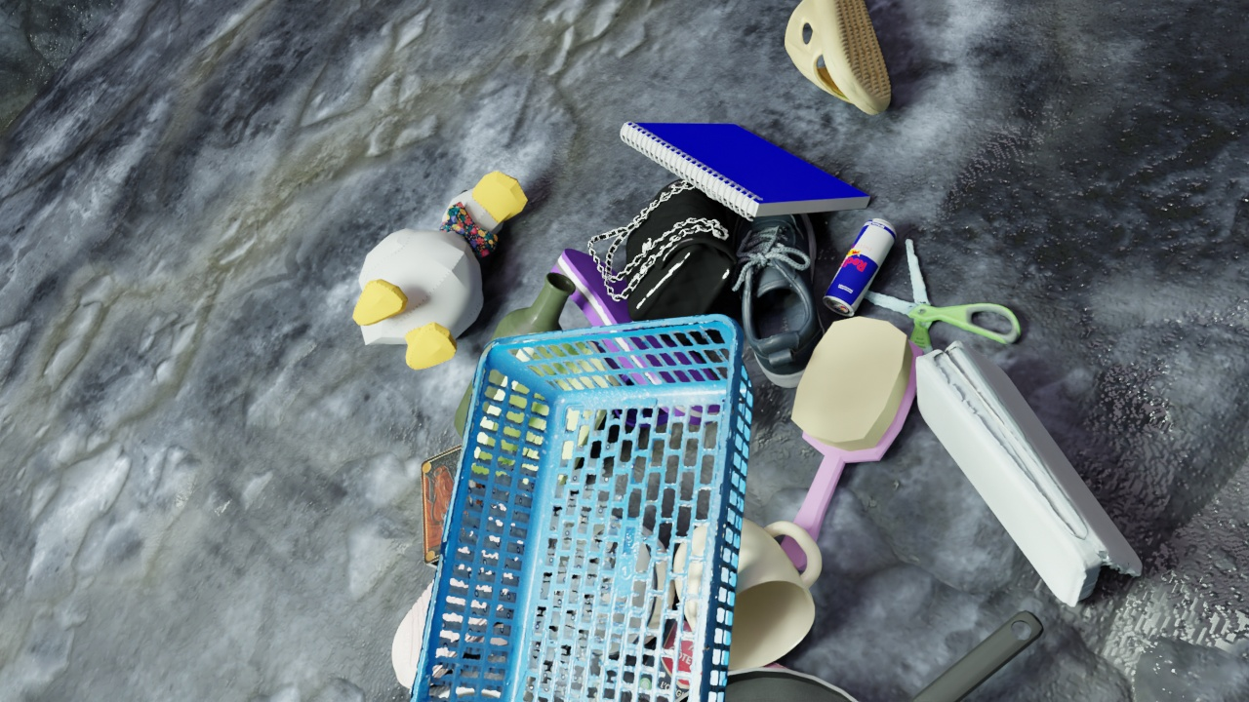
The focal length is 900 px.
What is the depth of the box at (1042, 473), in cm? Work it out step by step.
Endpoints: (928, 351), (1097, 579)
Physical size ≈ 21.5 cm
Apparent size = √((1097 - 928)² + (579 - 351)²) = 284 px
Distance = focal length · physical size / apparent size = 900 · 21.5 / 284 = 68.1 cm
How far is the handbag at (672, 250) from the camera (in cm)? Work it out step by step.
Endpoints: (588, 250), (736, 250)
Physical size ≈ 14.6 cm
Apparent size = 736 - 588 = 148 px
Distance = focal length · physical size / apparent size = 900 · 14.6 / 148 = 88.8 cm
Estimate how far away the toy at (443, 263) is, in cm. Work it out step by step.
Endpoints: (495, 170), (412, 369)
Physical size ≈ 25.6 cm
Apparent size = √((495 - 412)² + (369 - 170)²) = 216 px
Distance = focal length · physical size / apparent size = 900 · 25.6 / 216 = 106.7 cm
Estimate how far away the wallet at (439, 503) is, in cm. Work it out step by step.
Endpoints: (451, 447), (427, 563)
Physical size ≈ 12.6 cm
Apparent size = √((451 - 427)² + (563 - 447)²) = 118 px
Distance = focal length · physical size / apparent size = 900 · 12.6 / 118 = 96.1 cm
